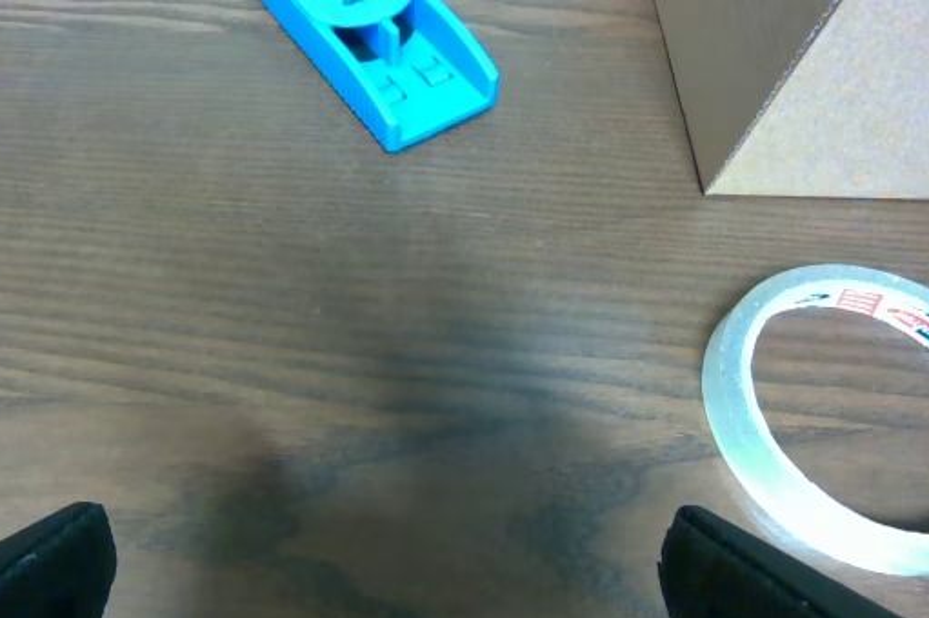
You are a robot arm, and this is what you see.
Please say distance from gripper finger tip until the tape roll.
=> around 14.6 cm
Please say distance from gripper finger tip until the blue pack.
=> around 20.4 cm
